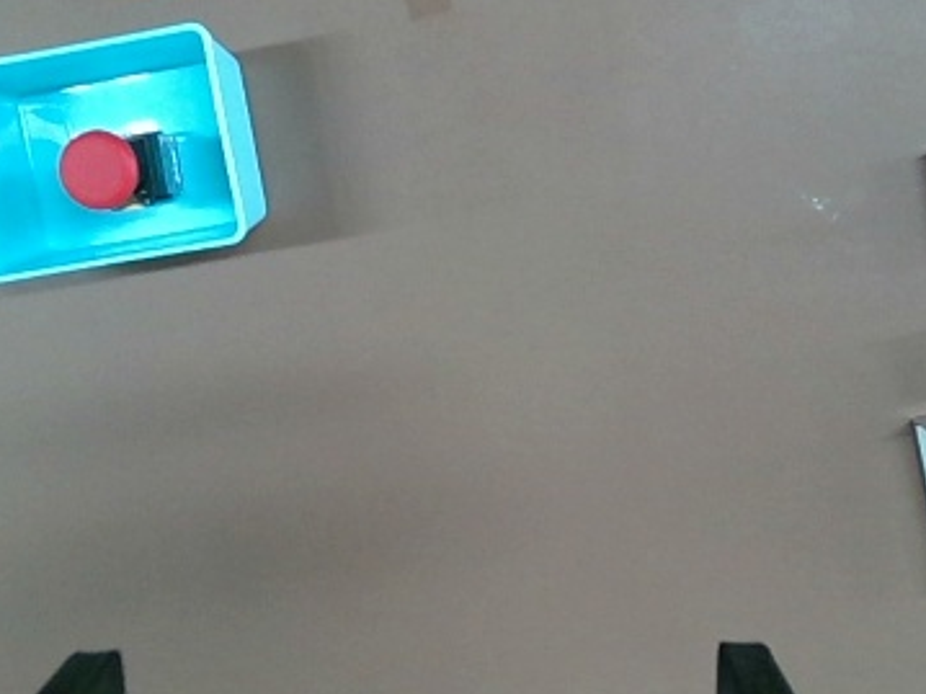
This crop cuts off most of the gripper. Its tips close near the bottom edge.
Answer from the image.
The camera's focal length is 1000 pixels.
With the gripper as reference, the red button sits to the left.
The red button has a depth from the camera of 48.0 cm.
